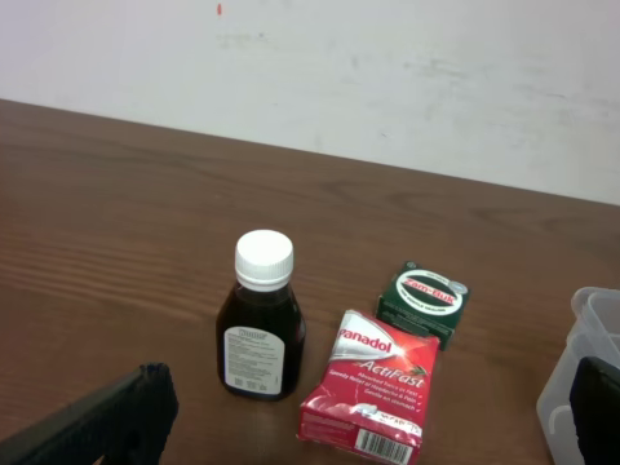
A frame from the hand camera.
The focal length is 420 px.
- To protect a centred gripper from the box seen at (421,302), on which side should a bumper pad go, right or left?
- right
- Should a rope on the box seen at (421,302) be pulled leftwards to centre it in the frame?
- yes
